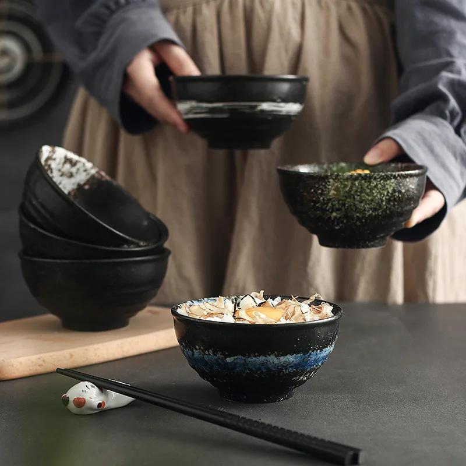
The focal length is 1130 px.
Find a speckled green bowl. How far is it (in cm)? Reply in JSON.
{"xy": [352, 200], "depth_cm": 96.8}
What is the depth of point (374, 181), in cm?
96.2
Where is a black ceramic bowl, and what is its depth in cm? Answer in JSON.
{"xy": [255, 353], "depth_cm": 79.8}
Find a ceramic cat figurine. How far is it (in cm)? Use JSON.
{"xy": [92, 399], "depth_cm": 80.7}
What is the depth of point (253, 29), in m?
1.249
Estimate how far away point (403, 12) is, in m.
1.203
